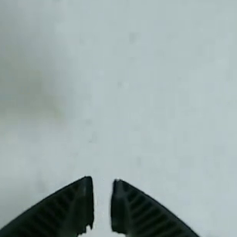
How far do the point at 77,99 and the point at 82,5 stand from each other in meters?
0.042

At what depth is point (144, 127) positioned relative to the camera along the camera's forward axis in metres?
0.167

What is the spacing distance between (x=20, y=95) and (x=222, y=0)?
0.100 m

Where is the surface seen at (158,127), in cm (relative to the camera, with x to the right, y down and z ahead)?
(1.9, 0.4, 16.8)

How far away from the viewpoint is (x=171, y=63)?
0.530 ft

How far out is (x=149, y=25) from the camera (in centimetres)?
15.9

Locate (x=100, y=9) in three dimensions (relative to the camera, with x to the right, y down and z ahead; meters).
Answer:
(-0.008, -0.048, 0.155)

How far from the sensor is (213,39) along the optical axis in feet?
0.528

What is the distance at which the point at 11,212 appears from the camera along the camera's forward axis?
0.171m

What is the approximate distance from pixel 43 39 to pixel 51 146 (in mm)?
50

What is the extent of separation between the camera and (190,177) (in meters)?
0.178

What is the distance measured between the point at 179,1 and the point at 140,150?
0.071 m

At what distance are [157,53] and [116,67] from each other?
2.0cm

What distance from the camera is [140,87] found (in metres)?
0.163

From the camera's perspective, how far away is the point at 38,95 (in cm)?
16.1

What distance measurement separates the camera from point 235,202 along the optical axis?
185mm

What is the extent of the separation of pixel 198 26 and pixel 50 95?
0.074 m

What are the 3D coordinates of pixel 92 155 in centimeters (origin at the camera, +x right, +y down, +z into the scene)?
(-1.3, 1.8, 16.8)
